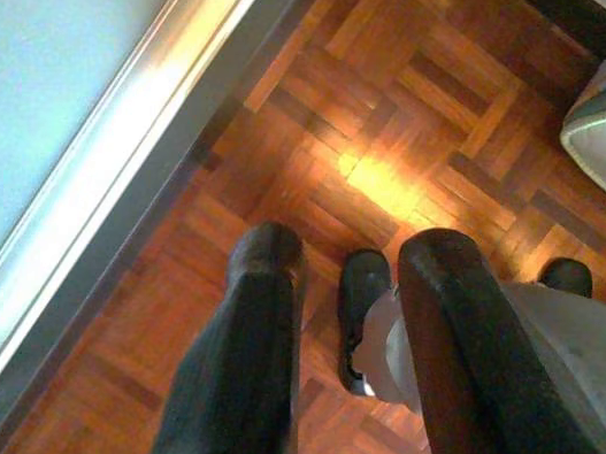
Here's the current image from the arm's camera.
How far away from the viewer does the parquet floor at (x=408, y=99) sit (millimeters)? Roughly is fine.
624 mm

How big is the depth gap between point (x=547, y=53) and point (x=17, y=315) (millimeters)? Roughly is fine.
104 mm

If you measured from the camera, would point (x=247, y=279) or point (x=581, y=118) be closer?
Point (x=247, y=279)

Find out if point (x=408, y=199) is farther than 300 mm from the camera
Yes

